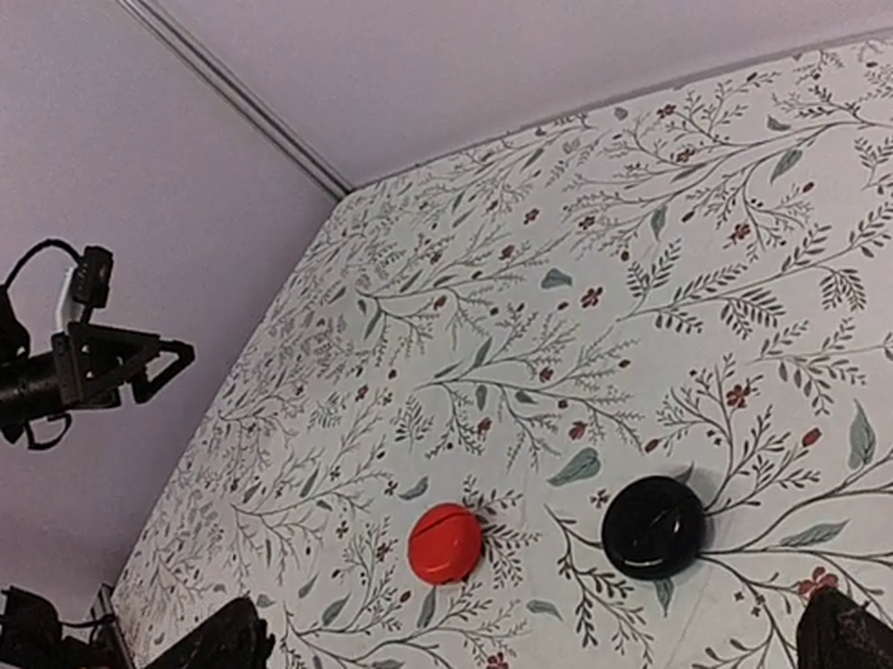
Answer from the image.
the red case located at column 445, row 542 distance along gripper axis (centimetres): 18.4
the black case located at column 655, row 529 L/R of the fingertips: right
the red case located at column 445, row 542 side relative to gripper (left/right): left
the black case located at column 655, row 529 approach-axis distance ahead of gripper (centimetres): 13.2
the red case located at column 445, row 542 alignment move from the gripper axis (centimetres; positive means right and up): -4.4, -16.8
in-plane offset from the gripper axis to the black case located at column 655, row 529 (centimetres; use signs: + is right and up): 5.7, -10.7
